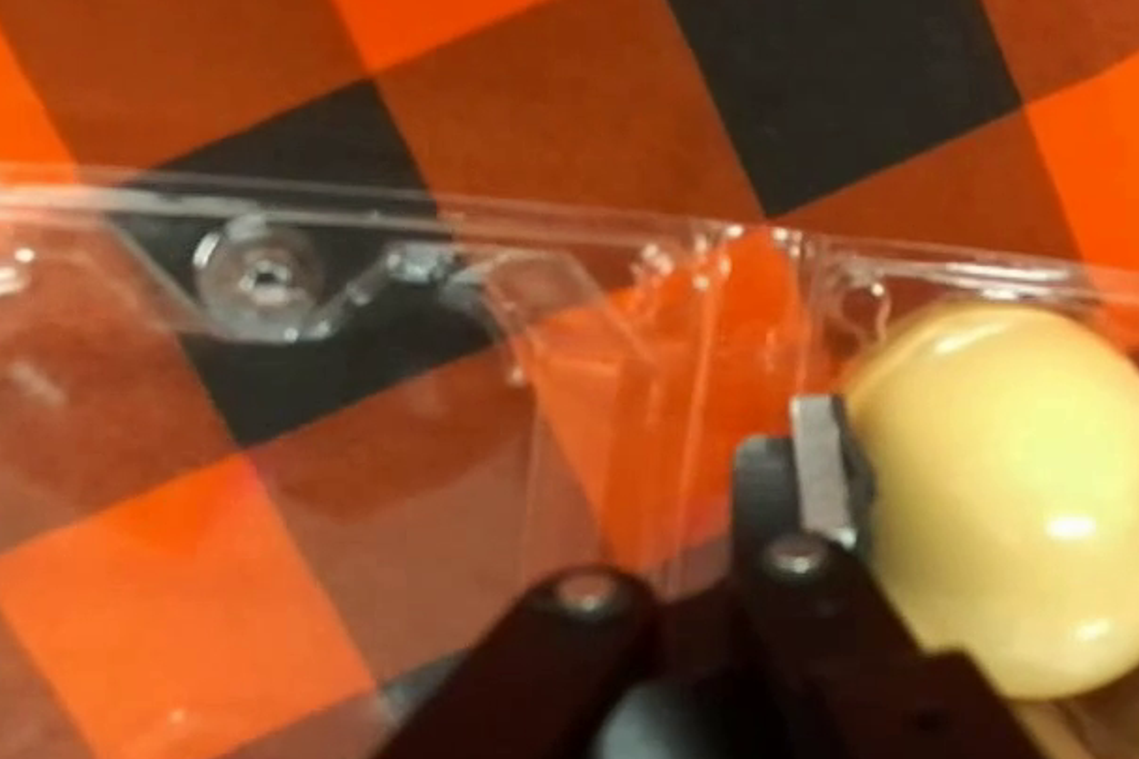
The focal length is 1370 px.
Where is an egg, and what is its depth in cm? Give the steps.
Position in the image: (1012, 420)
Edges: (1000, 304), (1058, 695)
Size in the image = √((1058 - 1000)² + (695 - 304)²) = 395 px
True size ≈ 4.6 cm
Depth = focal length × true size / size in the image = 1370 × 4.6 / 395 = 16.0 cm
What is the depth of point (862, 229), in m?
0.198
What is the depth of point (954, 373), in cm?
16.0
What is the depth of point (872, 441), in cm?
16.0
